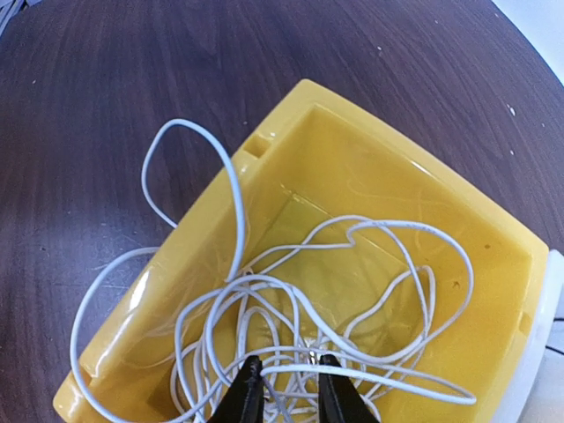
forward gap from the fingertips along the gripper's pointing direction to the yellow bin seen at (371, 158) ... 1.5 in
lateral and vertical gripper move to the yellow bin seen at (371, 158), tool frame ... 1.1 in to the right; 2.5 in up
